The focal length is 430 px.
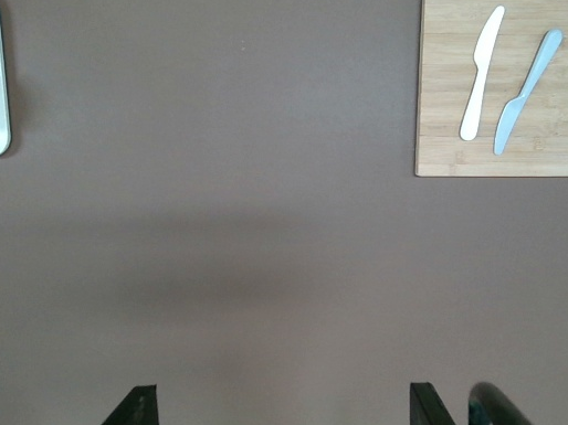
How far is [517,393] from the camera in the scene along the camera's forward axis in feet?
2.121

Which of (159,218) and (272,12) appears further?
(159,218)

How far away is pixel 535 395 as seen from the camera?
64.6cm

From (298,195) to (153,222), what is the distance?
21.5cm

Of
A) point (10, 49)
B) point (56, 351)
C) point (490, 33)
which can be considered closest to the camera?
point (490, 33)

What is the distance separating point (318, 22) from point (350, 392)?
54.9 cm

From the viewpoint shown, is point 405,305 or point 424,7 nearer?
point 424,7

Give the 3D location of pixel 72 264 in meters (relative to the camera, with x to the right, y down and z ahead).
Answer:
(-0.314, 0.078, 0.650)

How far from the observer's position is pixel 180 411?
680mm

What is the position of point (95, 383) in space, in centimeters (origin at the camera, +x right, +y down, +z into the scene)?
(-29.8, 27.2, 68.0)

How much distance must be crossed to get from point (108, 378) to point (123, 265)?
0.619ft

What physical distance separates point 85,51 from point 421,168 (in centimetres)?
48.4

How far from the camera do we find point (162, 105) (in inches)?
23.92

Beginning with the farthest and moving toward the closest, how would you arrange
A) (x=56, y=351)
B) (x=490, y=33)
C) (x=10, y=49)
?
(x=56, y=351) > (x=10, y=49) > (x=490, y=33)

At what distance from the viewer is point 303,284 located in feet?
2.088

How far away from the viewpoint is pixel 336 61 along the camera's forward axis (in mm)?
586

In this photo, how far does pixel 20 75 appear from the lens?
611 mm

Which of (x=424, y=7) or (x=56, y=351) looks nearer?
(x=424, y=7)

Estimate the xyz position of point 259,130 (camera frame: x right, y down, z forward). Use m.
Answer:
(-0.034, -0.113, 0.606)

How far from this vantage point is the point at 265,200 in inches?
24.43

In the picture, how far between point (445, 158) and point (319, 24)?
0.816ft

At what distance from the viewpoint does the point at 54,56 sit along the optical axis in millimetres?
605

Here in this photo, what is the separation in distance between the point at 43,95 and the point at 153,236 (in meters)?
0.241
